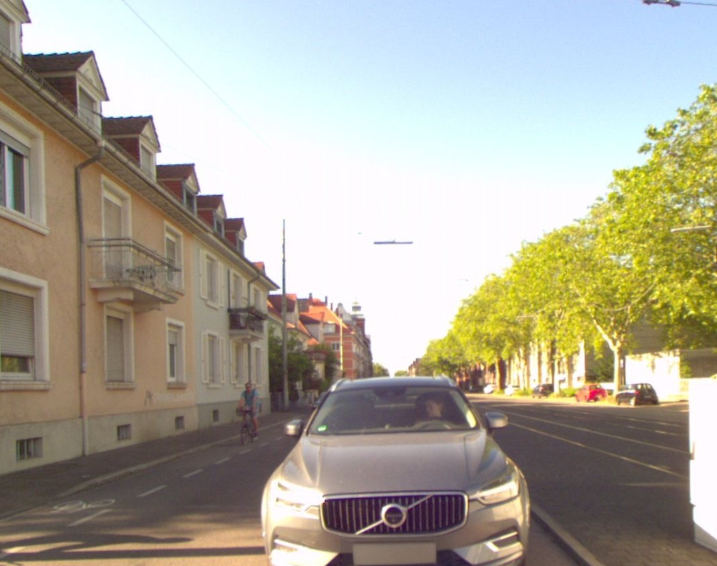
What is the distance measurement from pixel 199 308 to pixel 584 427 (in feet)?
47.5

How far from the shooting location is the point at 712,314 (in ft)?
126

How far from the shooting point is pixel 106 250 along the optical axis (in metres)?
14.9

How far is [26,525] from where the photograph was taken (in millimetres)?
7928

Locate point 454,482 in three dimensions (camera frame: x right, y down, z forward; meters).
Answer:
(0.66, 1.36, 3.95)

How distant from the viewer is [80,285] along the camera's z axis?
47.3 feet

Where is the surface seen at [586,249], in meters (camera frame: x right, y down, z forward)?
(17.12, -2.30, 45.55)

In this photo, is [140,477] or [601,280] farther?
[601,280]

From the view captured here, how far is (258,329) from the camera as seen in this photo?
28.6 metres

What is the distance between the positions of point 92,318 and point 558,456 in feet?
37.0

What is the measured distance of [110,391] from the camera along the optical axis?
1540cm

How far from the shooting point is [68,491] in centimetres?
1004

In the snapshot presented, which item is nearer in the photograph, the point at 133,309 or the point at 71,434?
the point at 71,434

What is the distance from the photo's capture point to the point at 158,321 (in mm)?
19100

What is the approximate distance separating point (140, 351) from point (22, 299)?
5233 millimetres

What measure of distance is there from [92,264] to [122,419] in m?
4.04

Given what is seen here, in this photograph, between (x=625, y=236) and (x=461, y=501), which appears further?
(x=625, y=236)

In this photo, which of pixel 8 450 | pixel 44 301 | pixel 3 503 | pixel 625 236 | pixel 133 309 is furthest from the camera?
pixel 625 236

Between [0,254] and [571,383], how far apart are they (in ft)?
222

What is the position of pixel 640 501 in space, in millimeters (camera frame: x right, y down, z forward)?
(3552, 2735, 7089)

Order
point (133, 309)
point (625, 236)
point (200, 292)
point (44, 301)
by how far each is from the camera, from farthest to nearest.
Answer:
point (625, 236) → point (200, 292) → point (133, 309) → point (44, 301)

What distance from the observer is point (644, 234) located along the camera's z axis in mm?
27664

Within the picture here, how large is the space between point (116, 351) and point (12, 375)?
428 centimetres
